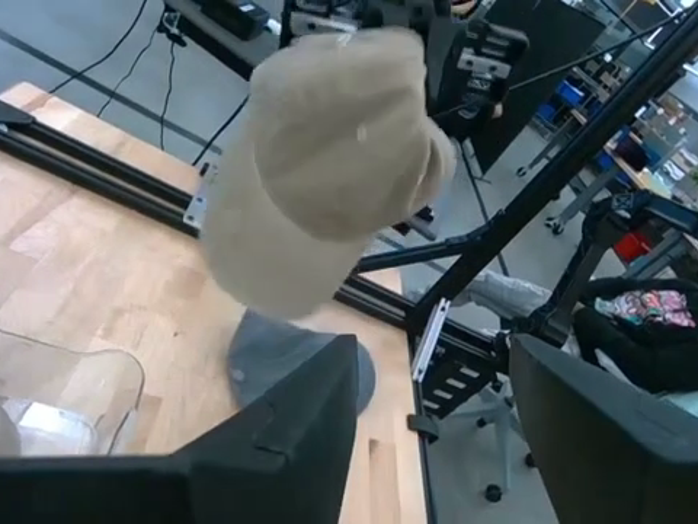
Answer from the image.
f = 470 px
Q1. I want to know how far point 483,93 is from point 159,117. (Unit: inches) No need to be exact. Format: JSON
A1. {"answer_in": 100}

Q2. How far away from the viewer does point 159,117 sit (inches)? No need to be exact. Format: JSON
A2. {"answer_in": 102}

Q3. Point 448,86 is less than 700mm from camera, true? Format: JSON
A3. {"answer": true}

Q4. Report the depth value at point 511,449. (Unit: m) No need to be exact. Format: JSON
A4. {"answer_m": 2.20}

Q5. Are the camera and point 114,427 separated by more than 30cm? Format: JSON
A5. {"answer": true}

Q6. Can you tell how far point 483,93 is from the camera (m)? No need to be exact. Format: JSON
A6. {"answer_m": 0.39}

